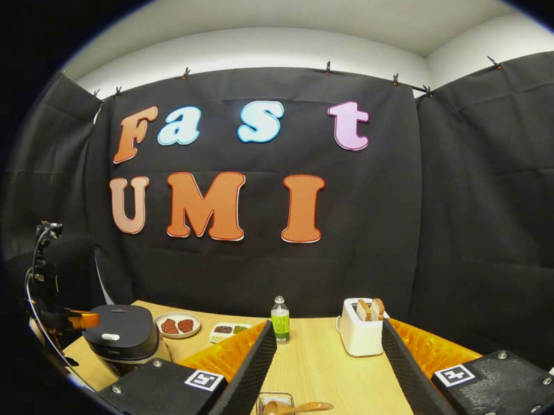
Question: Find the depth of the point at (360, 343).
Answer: about 48.6 cm

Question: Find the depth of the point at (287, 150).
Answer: about 90.6 cm

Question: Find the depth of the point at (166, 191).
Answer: about 92.7 cm

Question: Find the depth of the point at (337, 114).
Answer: about 89.9 cm

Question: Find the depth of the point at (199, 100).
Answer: about 93.6 cm

